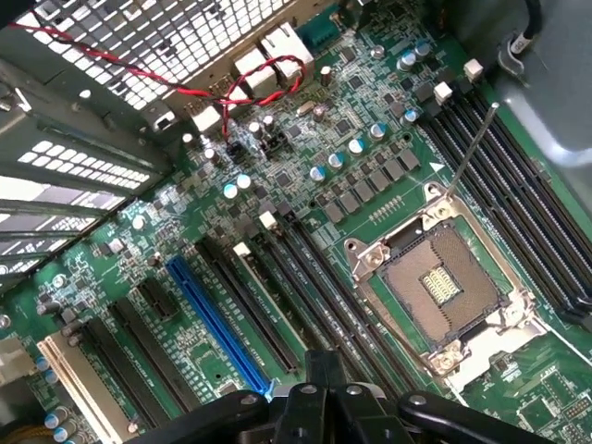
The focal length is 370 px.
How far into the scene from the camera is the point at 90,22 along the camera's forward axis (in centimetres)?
11.5

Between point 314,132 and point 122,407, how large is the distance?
0.197m

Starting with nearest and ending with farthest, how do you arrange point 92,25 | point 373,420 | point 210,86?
point 373,420
point 92,25
point 210,86

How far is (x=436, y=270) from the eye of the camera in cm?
20.8

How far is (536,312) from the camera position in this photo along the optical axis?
8.11 inches

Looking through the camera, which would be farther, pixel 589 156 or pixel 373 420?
pixel 589 156

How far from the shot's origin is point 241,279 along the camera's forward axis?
212 mm

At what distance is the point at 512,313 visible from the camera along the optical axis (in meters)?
0.203

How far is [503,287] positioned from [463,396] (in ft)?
0.219

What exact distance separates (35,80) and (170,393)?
0.171 meters

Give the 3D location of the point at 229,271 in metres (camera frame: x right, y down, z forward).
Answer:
(-0.036, 0.025, 0.203)

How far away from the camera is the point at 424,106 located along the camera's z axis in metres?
0.209

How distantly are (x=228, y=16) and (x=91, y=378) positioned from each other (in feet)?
0.671

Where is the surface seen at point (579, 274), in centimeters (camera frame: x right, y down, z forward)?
(15.9, 2.7, 20.1)

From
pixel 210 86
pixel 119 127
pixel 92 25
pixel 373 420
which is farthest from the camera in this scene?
pixel 210 86

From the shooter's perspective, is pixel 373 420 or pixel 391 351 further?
pixel 391 351

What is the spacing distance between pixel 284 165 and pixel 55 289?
15.5cm

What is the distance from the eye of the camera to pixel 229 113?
203mm

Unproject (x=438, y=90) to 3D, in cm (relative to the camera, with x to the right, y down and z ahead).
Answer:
(7.6, -7.2, 19.1)

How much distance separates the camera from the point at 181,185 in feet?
0.701

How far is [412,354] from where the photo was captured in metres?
0.207

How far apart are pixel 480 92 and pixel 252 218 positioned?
150 mm

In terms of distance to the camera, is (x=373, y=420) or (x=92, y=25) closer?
(x=373, y=420)
